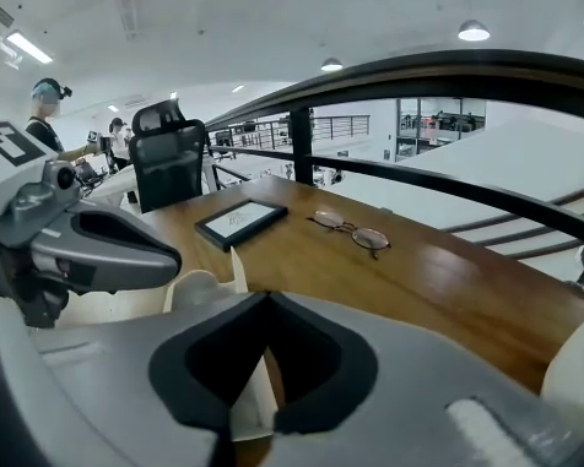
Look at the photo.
**Could you estimate how far the point at (270, 226) is from the camera, in cm? Leave out the unit.**
32.5

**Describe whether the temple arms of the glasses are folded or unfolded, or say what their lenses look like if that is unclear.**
Clear, rounded lenses in thin frames.

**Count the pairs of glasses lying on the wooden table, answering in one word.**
One

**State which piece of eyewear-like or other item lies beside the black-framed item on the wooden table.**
A pair of glasses lies next to the black-framed item on the table.

**I'd like the distance from the camera to the point at (260, 64). [cm] Leave out the unit.**
300.8

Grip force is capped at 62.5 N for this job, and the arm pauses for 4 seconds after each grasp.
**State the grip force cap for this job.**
The grip force is capped at 62.5 N.

**Camera-to-spot at (169, 158) range, in cm? Leave out the unit.**
80.4

